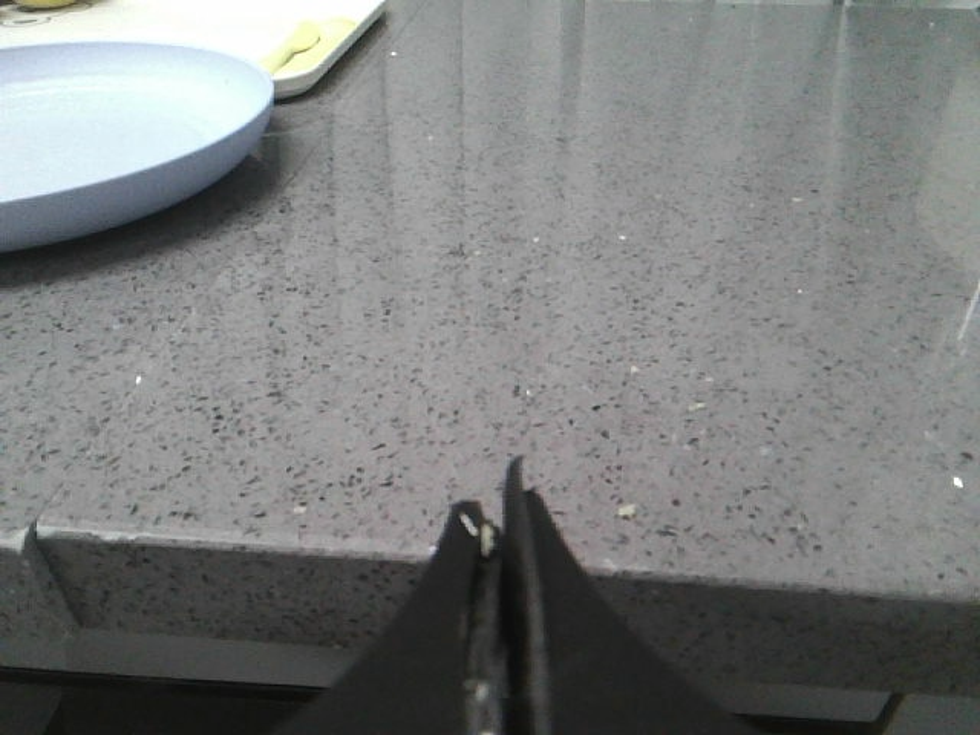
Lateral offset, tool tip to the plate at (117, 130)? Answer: I'd say 19.2 cm left.
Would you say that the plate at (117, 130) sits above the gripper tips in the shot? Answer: Yes.
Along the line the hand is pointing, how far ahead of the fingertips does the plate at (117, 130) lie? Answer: Around 30.1 cm to go.
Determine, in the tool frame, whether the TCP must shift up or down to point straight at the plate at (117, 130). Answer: Move up.
